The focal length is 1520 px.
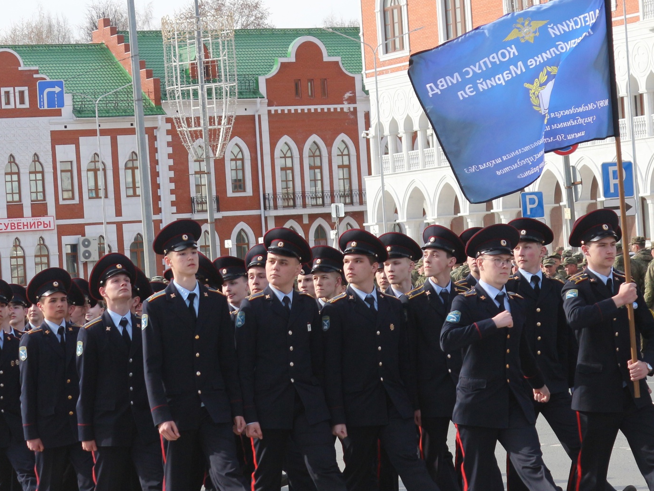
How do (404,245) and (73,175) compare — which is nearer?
(404,245)

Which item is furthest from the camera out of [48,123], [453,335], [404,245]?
[48,123]

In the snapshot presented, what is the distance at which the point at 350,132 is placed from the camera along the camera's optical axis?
72.6 metres

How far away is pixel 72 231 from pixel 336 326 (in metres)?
60.4

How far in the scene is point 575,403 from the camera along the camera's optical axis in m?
8.86

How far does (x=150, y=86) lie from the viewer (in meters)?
71.4

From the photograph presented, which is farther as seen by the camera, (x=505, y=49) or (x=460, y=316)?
(x=505, y=49)

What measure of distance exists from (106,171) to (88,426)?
60537 millimetres

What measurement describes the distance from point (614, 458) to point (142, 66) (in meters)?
61.5

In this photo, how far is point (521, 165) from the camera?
11.3 m

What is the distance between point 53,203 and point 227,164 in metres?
8.01

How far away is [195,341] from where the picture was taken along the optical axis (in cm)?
918

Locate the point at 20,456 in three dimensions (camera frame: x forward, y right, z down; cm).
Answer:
(1065, -212, 146)

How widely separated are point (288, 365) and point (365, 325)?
0.55 m

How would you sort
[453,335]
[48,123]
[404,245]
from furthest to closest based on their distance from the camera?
[48,123]
[404,245]
[453,335]

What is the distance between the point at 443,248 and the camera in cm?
973

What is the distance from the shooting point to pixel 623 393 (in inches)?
346

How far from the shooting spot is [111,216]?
226ft

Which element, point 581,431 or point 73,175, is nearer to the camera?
point 581,431

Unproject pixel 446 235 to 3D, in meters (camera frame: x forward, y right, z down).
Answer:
(9.84, 0.78, -0.07)

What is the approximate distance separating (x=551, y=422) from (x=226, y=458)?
203 centimetres

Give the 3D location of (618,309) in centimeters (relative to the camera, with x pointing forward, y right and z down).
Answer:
(873, 168, 37)

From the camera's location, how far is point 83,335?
947 cm
